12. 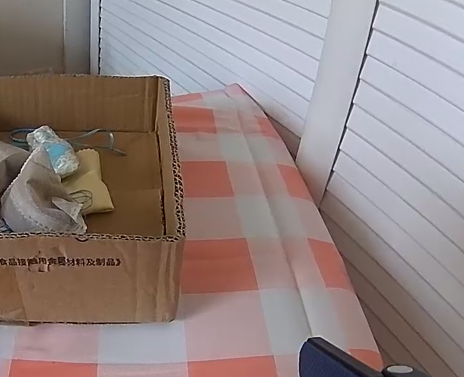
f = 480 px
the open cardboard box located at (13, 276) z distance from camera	0.24 meters
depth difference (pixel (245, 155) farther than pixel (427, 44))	0.14 meters
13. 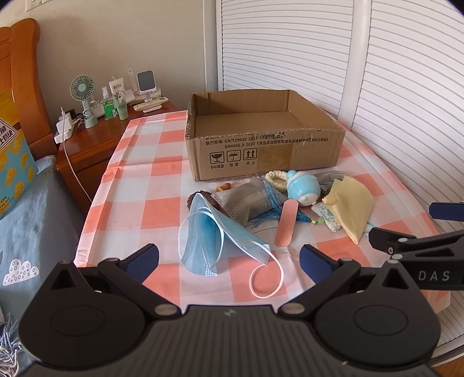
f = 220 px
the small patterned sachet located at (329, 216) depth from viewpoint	0.26 meters
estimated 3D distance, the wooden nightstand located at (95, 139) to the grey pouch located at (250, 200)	0.58 meters
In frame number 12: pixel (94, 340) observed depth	0.28 meters
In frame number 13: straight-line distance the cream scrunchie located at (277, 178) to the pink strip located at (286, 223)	0.09 meters
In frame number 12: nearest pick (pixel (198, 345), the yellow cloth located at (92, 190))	Pixel (198, 345)
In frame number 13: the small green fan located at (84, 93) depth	0.59 meters
